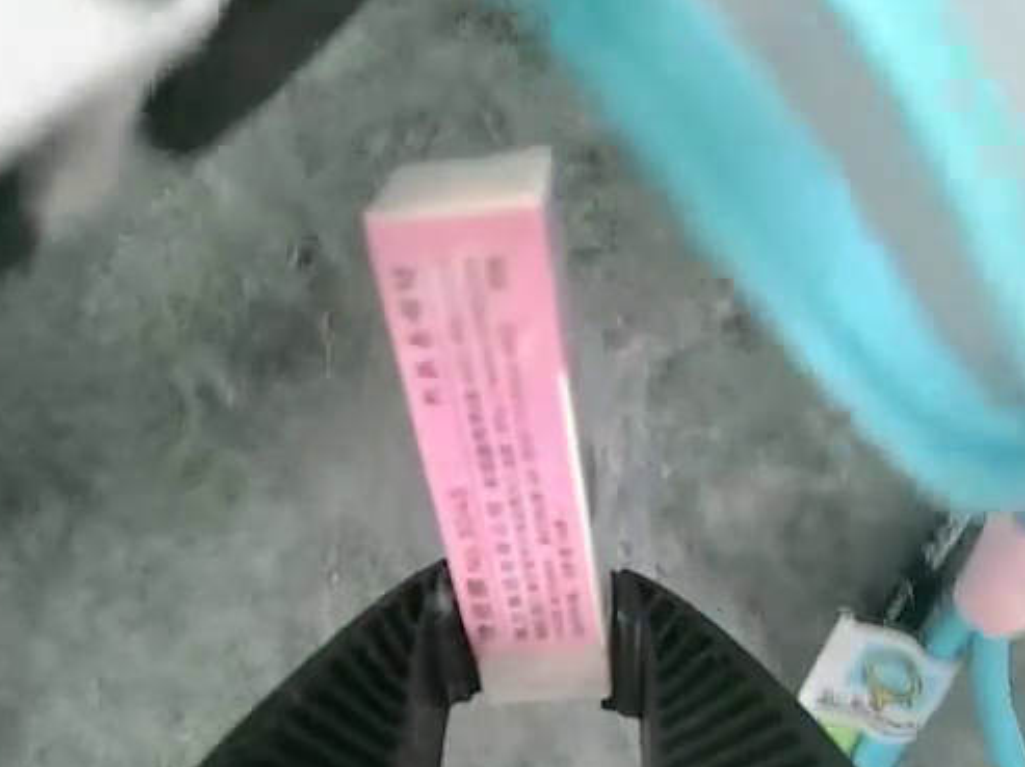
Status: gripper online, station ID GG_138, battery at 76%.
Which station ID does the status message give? GG_138
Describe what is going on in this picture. A black ribbed gripper is holding a white block with a pink printed sleeve, which looks like an eraser, over a mottled grey-green surface. A blurry turquoise and grey item fills the upper right, with a small white printed tag below it. Part of a black and white object shows at the upper left.
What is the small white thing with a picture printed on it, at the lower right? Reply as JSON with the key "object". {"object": "tag"}
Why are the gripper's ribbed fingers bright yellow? They aren't yellow; they're black.
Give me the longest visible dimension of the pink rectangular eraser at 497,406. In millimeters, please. 70
